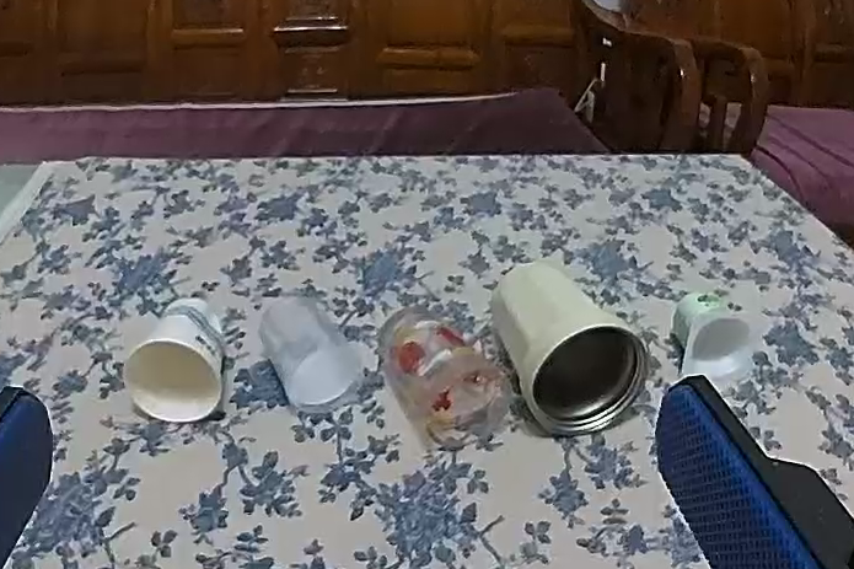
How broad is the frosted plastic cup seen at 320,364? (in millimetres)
about 56 millimetres
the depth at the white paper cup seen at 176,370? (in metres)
about 0.518 metres
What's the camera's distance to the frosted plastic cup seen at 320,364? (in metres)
about 0.550 metres
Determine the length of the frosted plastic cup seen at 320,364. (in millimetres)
about 93 millimetres
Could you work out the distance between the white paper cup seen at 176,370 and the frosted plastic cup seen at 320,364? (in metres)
about 0.107 metres
